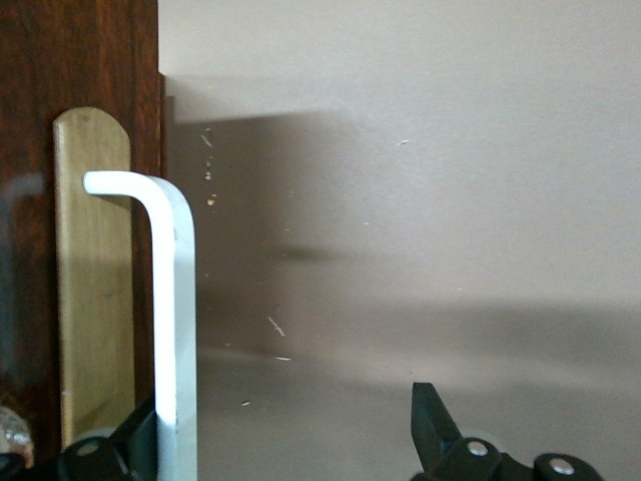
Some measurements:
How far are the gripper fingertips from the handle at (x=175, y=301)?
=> 72 millimeters
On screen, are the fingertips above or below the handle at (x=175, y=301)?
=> below
